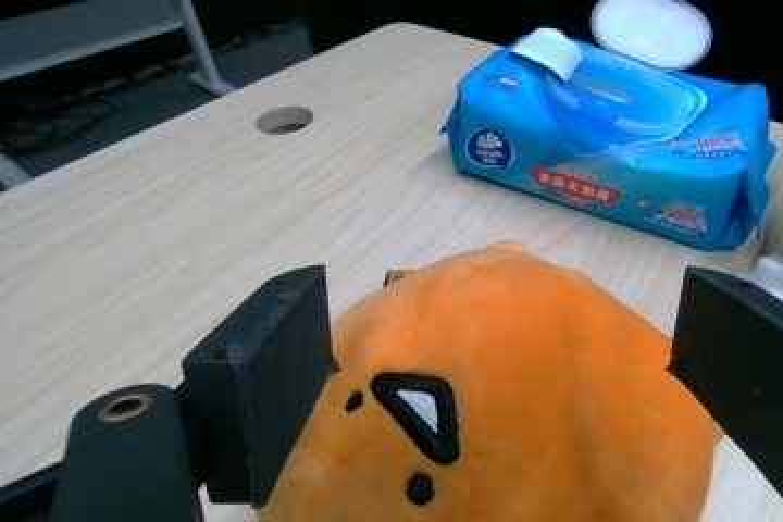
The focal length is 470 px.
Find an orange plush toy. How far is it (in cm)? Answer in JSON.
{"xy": [503, 409], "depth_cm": 13.4}
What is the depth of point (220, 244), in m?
0.302
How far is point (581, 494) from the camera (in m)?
0.134
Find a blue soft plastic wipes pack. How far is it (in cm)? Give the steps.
Location: (629, 140)
Edge pixels: (457, 100), (764, 175)
Apparent size = √((764 - 457)² + (175 - 100)²) = 316 px
Actual size ≈ 18.9 cm
Depth = focal length × actual size / apparent size = 470 × 18.9 / 316 = 28.1 cm
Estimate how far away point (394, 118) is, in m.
0.412
